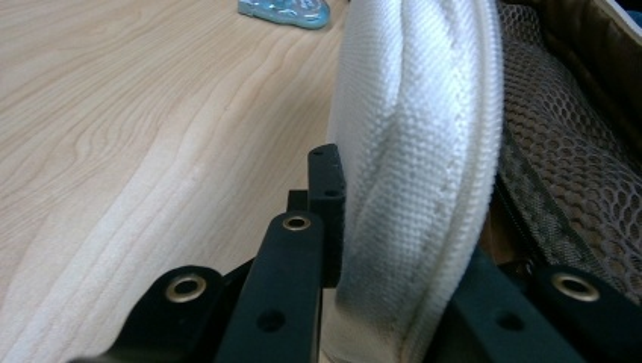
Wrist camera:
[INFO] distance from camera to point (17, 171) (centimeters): 17.1
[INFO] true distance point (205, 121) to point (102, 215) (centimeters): 8.7
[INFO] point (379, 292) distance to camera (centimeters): 7.2
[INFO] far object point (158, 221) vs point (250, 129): point (250, 129)
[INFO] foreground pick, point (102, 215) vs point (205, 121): point (102, 215)
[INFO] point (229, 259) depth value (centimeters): 17.3
